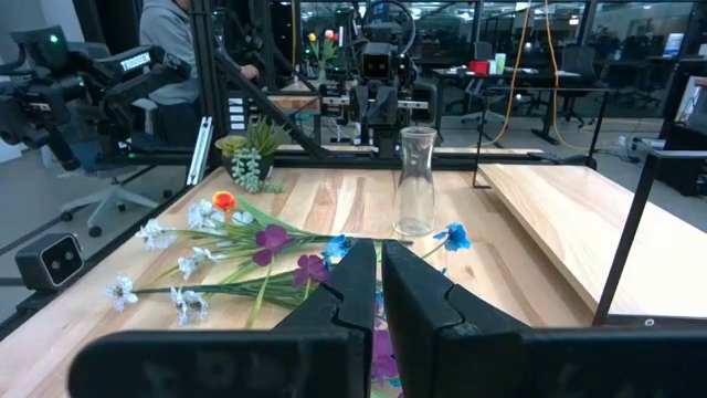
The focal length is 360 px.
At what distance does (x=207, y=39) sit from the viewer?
69.2 centimetres

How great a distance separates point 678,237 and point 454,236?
0.295 m

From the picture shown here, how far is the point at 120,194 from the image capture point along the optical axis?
2.651 metres

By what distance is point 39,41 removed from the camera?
63.1cm

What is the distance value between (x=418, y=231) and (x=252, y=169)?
12.55 inches

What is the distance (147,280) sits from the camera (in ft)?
1.328

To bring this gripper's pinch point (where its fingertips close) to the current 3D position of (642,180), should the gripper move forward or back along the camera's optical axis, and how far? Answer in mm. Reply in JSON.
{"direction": "forward", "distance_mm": 143}

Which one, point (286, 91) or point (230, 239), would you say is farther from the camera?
point (286, 91)

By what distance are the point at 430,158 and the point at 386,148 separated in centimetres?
28.4

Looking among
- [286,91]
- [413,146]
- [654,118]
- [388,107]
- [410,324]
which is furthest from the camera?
[654,118]

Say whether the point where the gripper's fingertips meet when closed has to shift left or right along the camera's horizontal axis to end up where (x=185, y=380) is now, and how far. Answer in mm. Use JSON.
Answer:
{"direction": "left", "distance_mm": 27}

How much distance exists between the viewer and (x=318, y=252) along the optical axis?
457 millimetres

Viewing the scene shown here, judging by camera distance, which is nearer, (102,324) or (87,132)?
(102,324)

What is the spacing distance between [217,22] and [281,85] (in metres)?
1.456

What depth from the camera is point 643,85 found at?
13.691 ft

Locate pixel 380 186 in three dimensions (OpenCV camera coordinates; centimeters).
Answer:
(5.5, -1.8, 67.9)

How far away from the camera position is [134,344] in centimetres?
3.4

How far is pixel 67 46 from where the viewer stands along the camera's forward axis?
684 millimetres

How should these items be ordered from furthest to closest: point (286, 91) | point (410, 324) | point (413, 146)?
point (286, 91)
point (413, 146)
point (410, 324)

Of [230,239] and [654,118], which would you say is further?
[654,118]

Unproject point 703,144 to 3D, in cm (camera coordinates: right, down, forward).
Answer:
(256.5, -37.4, 258.4)

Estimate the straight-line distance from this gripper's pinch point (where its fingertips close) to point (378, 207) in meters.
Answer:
0.485

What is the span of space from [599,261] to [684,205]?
9.876 feet

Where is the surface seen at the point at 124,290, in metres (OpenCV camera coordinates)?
(-0.233, 0.097, 0.364)

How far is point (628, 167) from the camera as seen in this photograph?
3.209m

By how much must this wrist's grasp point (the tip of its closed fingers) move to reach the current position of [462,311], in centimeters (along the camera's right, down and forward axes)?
(0.9, 0.2, -4.5)

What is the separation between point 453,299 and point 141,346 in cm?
5.2
